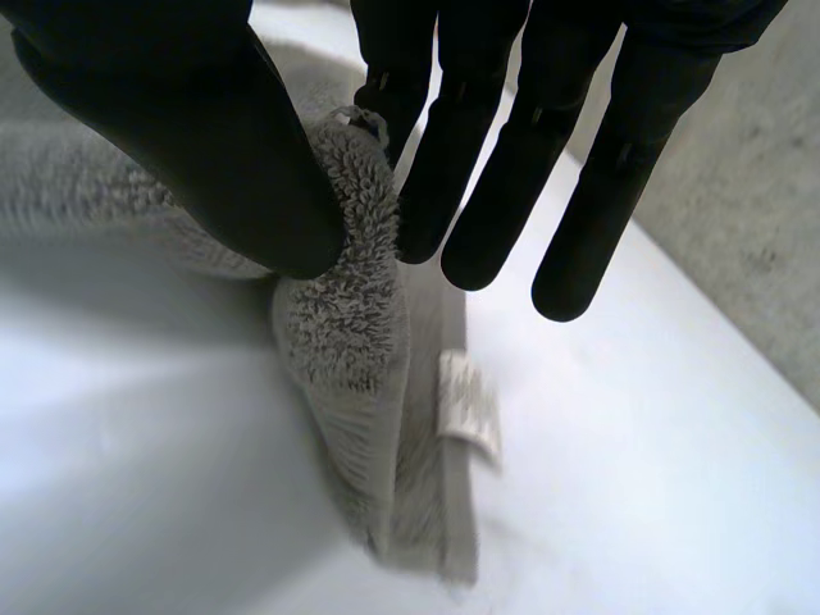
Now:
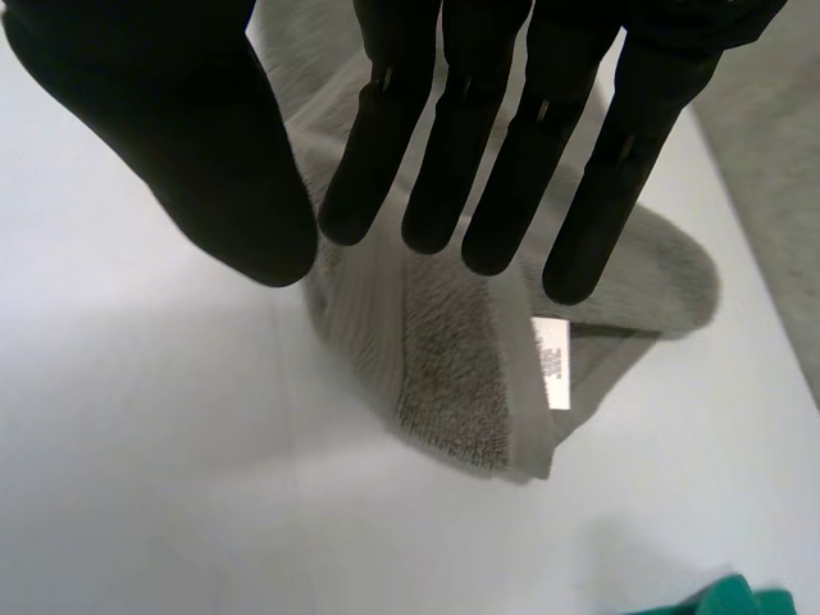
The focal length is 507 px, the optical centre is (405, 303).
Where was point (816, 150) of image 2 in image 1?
[729, 182]
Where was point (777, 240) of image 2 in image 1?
[723, 264]
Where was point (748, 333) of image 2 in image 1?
[742, 357]
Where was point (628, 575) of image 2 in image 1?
out of view
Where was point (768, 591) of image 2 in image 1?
out of view
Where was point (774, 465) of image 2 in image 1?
out of view
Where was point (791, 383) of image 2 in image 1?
[790, 391]
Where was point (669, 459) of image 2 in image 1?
[772, 520]
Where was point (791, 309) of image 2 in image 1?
[758, 322]
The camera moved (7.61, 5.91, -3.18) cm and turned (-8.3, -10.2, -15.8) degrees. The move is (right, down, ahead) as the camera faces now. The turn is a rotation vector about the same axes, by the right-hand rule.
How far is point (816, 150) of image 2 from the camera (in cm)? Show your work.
In image 1: (729, 182)
Lens distortion: small
Corrected for the turn = (729, 182) rotated by (8.3, 10.2, 15.8) degrees = (927, 203)
Disparity in x = 927 - 816 = 111 px
Pixels from centre = 927 - 405 = 522 px
Depth = (focal length * move right - pixels from centre * move ahead) / disparity = (507 * 7.61 - 522 * (-3.18)) / 111 = (3858.27 - (-1659.96)) / 111 = 5518.23 / 111 = 49.7 cm
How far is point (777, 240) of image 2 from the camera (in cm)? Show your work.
In image 1: (723, 264)
Lens distortion: small
Corrected for the turn = (723, 264) rotated by (8.3, 10.2, 15.8) degrees = (879, 295)
Disparity in x = 879 - 777 = 102 px
Pixels from centre = 879 - 405 = 474 px
Depth = (focal length * move right - pixels from centre * move ahead) / disparity = (507 * 7.61 - 474 * (-3.18)) / 102 = (3858.27 - (-1507.32)) / 102 = 5365.59 / 102 = 52.6 cm
